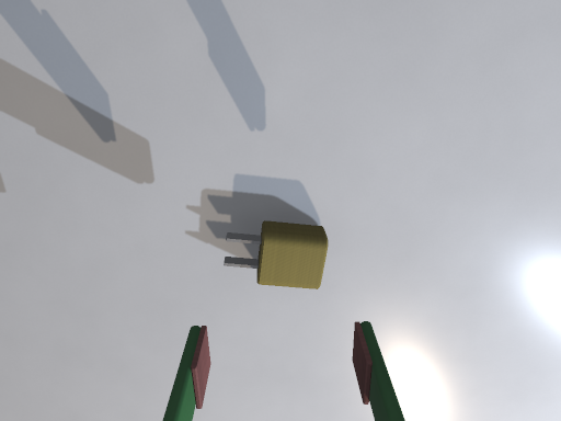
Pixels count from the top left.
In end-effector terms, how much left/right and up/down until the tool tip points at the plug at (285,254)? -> The offset is 2 mm right and 17 mm up.
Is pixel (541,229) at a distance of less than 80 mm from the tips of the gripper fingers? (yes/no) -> no
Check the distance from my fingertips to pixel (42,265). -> Around 127 mm to pixel (42,265).
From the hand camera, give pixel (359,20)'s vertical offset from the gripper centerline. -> 111 mm up in the wrist view.
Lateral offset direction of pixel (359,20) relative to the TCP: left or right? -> Right, as far as I can tell.
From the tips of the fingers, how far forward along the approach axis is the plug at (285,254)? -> About 37 mm.
